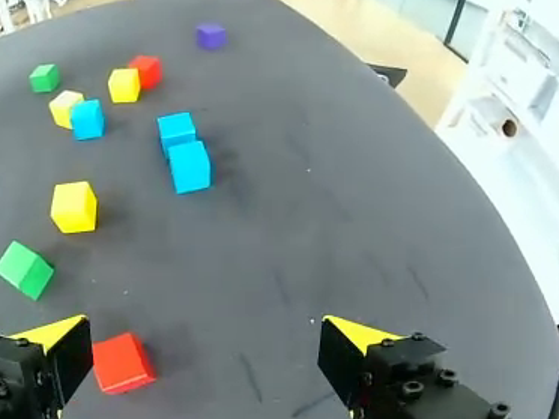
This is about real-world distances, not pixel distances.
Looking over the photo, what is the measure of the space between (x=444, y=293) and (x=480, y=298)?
5.0cm

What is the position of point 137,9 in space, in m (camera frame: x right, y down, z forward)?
(-0.268, -0.415, 0.508)

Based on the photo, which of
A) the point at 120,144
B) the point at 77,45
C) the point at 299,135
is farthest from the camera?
the point at 77,45

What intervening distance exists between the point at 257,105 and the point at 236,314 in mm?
239

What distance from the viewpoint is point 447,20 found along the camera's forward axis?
9.801ft

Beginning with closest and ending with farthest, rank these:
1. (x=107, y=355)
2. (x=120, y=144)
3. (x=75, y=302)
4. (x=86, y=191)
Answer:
(x=107, y=355)
(x=75, y=302)
(x=86, y=191)
(x=120, y=144)

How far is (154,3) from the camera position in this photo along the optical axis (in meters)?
0.532

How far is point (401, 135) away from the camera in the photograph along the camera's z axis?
37.1 cm

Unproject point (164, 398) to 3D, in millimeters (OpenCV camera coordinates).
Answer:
(-69, 124, 170)

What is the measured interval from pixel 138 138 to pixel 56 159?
0.091 metres

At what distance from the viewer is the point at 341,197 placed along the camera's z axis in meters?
0.294

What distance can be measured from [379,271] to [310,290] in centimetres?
6.5

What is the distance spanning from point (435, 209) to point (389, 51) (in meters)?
2.669

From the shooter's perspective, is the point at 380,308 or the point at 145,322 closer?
the point at 145,322

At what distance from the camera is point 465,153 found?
1.391m

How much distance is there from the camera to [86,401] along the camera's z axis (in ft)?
0.502

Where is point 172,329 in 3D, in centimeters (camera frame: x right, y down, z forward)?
(-7.1, 8.3, 19.8)

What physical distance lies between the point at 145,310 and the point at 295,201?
0.155 meters

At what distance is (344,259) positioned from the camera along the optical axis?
0.257 metres

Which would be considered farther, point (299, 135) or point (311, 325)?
point (299, 135)

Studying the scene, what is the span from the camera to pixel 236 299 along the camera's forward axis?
221 millimetres

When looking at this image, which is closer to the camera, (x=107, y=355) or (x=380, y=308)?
(x=107, y=355)

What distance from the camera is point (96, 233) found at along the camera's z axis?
8.95 inches
